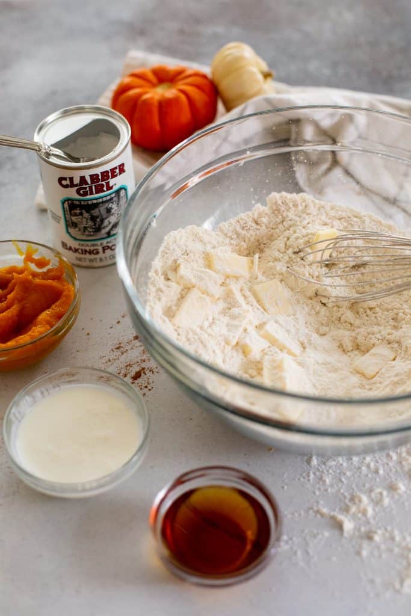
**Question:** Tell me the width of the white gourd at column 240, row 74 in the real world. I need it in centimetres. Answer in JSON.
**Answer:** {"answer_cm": 4.5}

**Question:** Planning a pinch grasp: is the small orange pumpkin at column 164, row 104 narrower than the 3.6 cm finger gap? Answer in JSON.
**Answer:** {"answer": false}

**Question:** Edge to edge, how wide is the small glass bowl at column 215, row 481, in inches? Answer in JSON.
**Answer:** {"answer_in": 2.9}

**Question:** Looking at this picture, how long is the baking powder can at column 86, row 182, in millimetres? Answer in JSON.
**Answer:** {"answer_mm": 107}

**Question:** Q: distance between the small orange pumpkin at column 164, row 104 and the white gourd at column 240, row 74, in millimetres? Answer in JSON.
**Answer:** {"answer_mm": 66}

